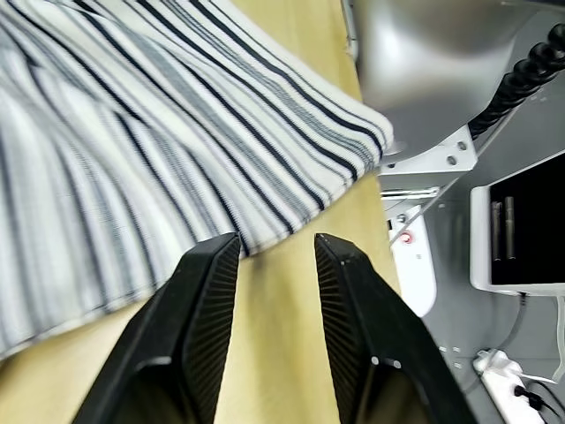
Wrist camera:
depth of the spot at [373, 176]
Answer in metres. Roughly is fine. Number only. 0.16
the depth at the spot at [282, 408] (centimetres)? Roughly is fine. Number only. 12
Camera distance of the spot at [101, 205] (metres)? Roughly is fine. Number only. 0.12
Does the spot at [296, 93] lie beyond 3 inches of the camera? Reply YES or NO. YES
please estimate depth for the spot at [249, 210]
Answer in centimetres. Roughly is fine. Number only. 13
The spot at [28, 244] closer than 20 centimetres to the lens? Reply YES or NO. YES
